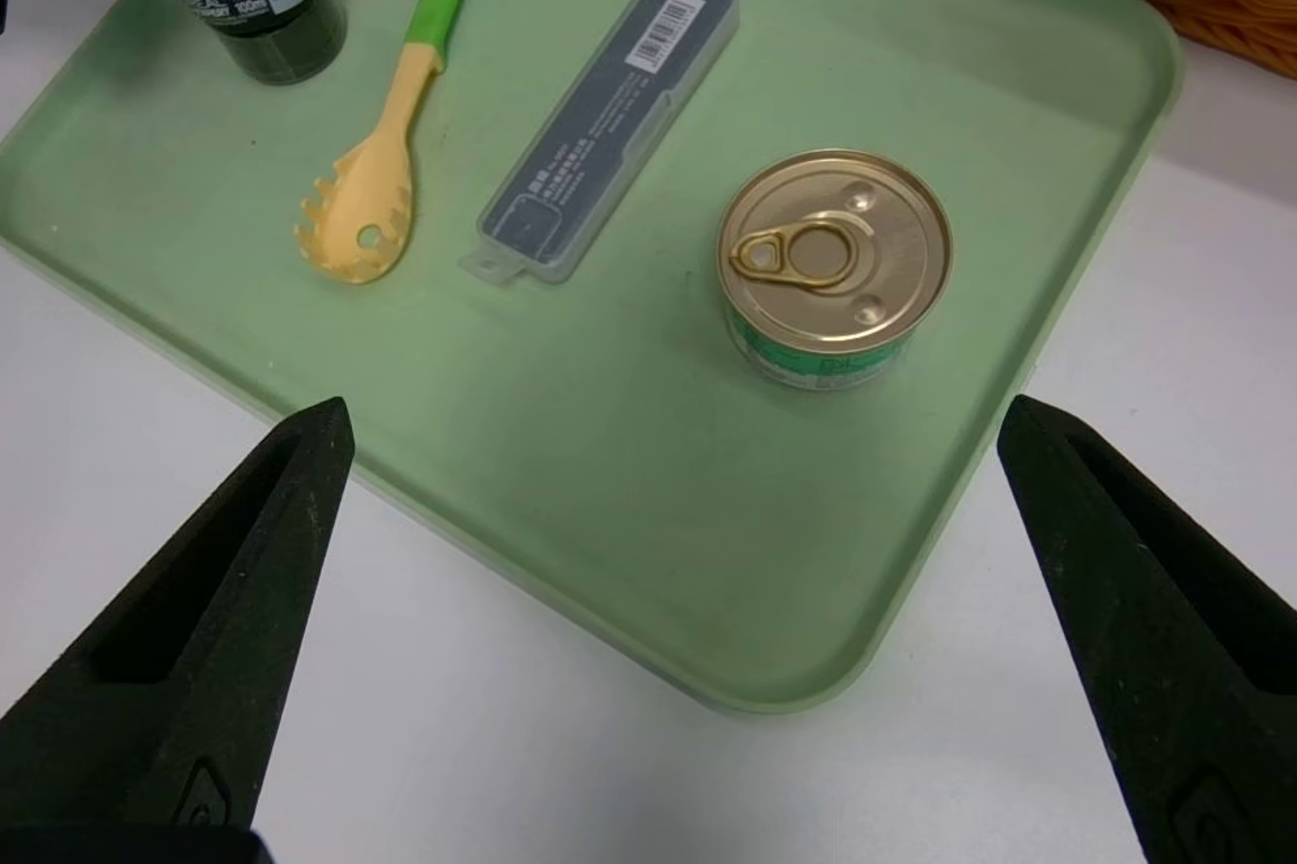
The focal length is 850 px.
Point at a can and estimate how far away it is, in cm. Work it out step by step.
Location: (834, 261)
Edge pixels: (736, 198), (914, 329)
Size in the image = √((914 - 736)² + (329 - 198)²) = 221 px
Real size ≈ 6.5 cm
Depth = focal length × real size / size in the image = 850 × 6.5 / 221 = 25.0 cm
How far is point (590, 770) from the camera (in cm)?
25.1
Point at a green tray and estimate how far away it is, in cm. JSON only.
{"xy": [706, 503], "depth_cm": 26.6}
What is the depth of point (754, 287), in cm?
24.7
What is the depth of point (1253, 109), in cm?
27.5
